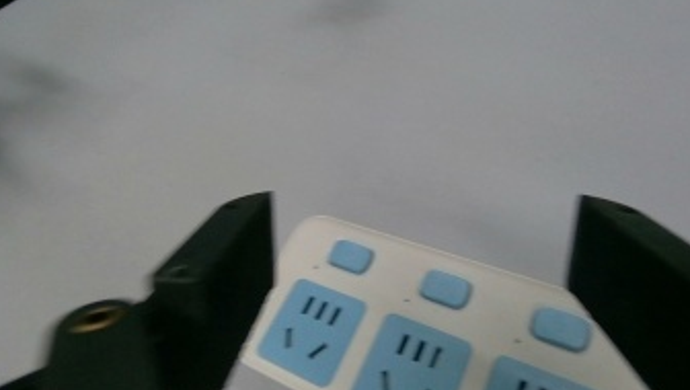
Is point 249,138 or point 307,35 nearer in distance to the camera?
point 249,138

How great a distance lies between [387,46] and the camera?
308mm

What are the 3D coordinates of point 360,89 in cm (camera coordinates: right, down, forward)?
(1.1, -6.9, 29.1)

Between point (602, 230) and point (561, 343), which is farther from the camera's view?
point (561, 343)

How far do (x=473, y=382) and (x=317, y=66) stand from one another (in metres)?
0.24

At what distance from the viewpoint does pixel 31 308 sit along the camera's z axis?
0.26 metres

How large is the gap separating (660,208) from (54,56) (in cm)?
50.1

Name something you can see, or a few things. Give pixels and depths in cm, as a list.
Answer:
- power strip (426, 335): 16.0 cm

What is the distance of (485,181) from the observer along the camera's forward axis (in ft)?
0.74

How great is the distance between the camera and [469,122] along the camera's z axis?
25.0 cm

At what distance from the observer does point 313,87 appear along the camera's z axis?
304mm

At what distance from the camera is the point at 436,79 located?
27.6 cm

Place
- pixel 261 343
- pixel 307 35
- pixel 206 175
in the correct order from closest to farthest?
pixel 261 343 < pixel 206 175 < pixel 307 35

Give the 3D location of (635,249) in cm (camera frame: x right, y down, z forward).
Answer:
(5.1, 1.0, 7.5)

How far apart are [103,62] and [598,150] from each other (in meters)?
0.40

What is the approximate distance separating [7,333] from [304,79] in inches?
8.91

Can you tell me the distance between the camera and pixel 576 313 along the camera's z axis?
0.15 meters

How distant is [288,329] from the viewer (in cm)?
17.7
